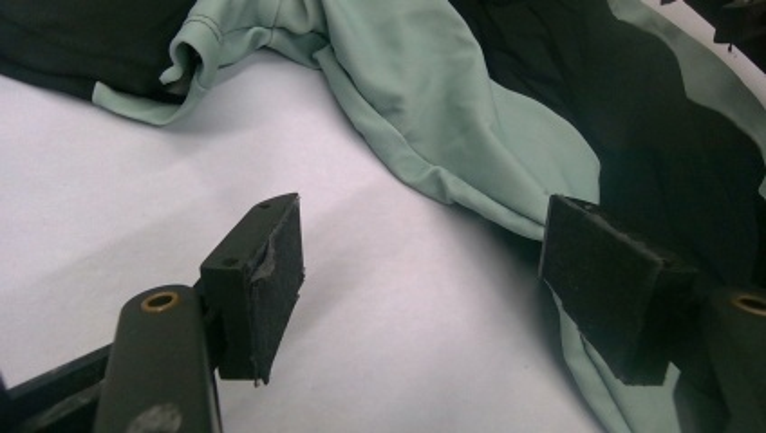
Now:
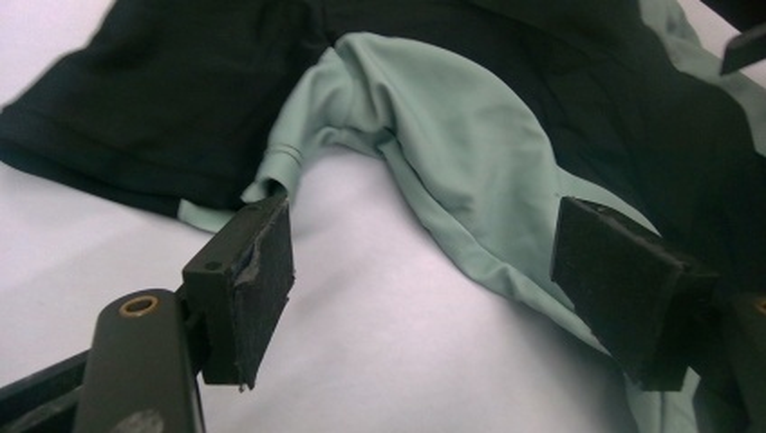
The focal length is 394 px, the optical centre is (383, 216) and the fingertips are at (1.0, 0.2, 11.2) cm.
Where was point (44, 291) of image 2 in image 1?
out of view
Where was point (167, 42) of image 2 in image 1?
out of view
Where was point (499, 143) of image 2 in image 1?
[432, 49]
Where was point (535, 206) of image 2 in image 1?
[466, 107]
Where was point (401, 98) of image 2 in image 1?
out of view
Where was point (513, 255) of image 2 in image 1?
[446, 159]
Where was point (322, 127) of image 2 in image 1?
[252, 26]
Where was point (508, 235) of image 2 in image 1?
[441, 141]
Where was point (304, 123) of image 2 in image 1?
[225, 3]
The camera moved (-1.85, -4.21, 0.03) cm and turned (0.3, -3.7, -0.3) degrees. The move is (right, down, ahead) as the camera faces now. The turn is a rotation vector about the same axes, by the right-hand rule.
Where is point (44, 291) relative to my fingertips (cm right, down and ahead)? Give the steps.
Same point in image 1: out of view, so can't triangulate
Depth: about 12.8 cm
Right of the camera: about -11.2 cm
Down from the camera: about 2.5 cm
From the fingertips = (right, down, depth) - fingertips = (-11.2, 2.5, 12.8) - (1.0, 0.2, 11.2) = (-12.2, 2.3, 1.6) cm
Between the fingers? no
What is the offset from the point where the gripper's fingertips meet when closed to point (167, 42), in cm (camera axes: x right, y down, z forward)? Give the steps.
Same point in image 1: out of view, so can't triangulate
Depth: about 17.3 cm
Right of the camera: about -9.6 cm
Down from the camera: about -7.8 cm
From the fingertips = (right, down, depth) - fingertips = (-9.6, -7.8, 17.3) - (1.0, 0.2, 11.2) = (-10.6, -8.0, 6.1) cm
Between the fingers? no
